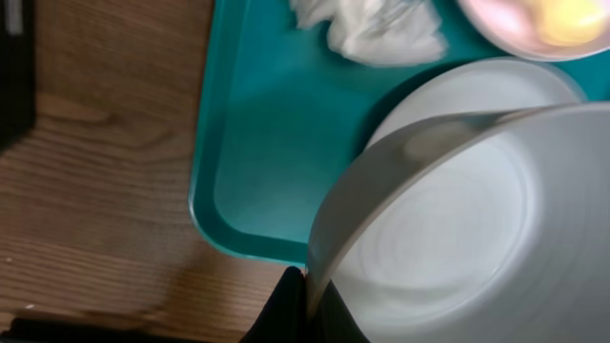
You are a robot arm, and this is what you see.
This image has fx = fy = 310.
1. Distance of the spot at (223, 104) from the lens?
~20.8cm
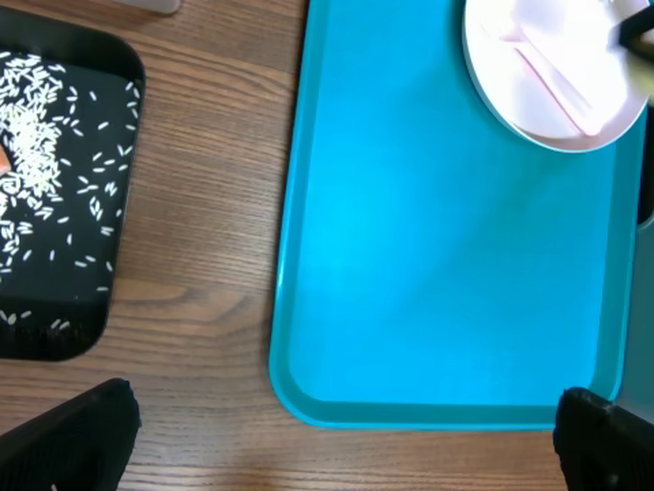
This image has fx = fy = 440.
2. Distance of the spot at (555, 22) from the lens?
~36.2cm
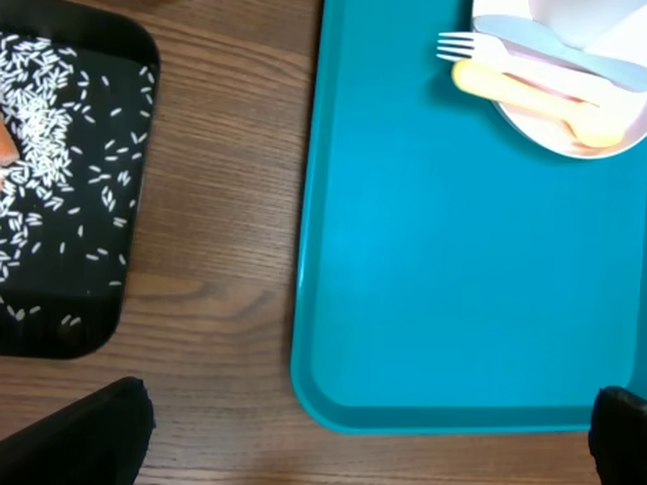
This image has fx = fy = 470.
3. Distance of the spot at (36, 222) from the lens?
~28.9cm
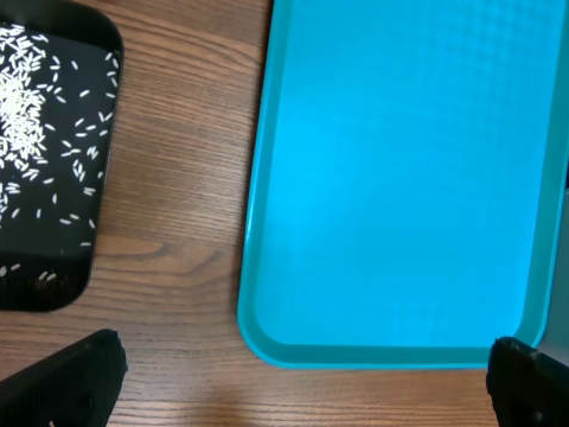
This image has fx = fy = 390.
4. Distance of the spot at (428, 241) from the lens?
~34.2cm
